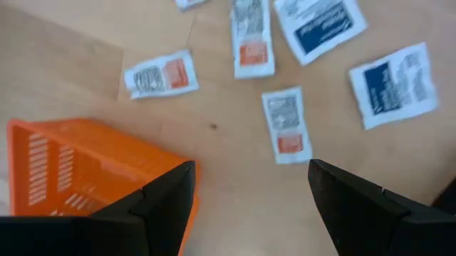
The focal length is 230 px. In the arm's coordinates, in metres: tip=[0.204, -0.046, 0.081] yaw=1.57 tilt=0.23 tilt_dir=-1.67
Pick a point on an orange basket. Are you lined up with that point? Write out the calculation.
Orange basket: at (78, 174)
Where the gripper would land: (265, 117)
Gap right in the picture ≈ -0.197 m
Gap up in the picture ≈ -0.074 m
Picture right, in the arm's axes = (cos(yaw), sin(yaw)) = (cos(1.57), sin(1.57)) = (0.001, 1.000)
Picture up, in the arm's axes = (-sin(yaw), cos(yaw)) = (-1.000, 0.001)
Move = gap right * picture right + gap up * picture up = -0.197 * (0.001, 1.000) + (-0.074) * (-1.000, 0.001) = (0.074, -0.197) m
Goal = tip + move = (0.204, -0.046) + (0.074, -0.197) = (0.278, -0.243) m
Length of the move = sqrt(0.074^2 + (-0.197)^2) = 0.210 m
Lined up (within 0.02 m)? 0.210 >= 0.02, so no
